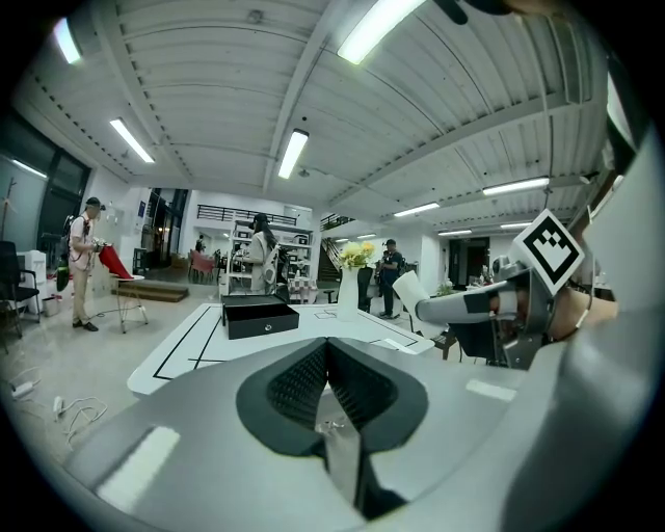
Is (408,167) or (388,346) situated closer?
(388,346)

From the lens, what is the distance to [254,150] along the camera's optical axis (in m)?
2.221

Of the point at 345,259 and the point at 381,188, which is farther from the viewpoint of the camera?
the point at 381,188

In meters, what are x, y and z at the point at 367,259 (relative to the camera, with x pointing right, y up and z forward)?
(0.159, 0.019, 0.647)

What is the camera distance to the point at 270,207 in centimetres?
509.4

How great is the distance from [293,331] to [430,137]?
281.2 centimetres

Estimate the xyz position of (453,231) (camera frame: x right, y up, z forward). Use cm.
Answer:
(419.6, 110.2, 443.3)

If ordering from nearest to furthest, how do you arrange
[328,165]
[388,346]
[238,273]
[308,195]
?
[388,346] → [328,165] → [238,273] → [308,195]

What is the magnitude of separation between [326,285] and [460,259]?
4872mm

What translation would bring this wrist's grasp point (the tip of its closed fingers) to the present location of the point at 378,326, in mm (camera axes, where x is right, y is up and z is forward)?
(196, -209, 496)

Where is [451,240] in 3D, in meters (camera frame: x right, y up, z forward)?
(4.396, 0.836, 4.782)

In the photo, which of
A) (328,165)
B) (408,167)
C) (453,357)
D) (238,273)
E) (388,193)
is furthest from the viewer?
(388,193)

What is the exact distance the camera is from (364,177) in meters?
3.023

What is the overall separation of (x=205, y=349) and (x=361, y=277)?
212.4cm

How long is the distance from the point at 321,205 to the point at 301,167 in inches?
69.63

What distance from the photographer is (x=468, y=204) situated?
3.174 metres

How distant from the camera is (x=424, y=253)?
461.6cm

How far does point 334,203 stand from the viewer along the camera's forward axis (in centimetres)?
431.0

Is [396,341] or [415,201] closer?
[396,341]

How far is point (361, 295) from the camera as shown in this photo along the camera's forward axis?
2.218 meters

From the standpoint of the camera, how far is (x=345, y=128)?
1769 mm

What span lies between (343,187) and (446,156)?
230.6 cm

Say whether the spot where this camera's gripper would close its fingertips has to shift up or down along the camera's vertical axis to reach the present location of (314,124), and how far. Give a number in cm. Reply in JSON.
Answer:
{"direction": "up", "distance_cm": 196.5}

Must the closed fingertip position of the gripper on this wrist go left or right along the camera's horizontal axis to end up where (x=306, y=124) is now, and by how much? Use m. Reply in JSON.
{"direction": "left", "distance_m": 0.331}

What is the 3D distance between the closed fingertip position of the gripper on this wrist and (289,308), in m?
0.521

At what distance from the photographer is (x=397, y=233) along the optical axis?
5073mm

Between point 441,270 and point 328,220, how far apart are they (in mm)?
4359
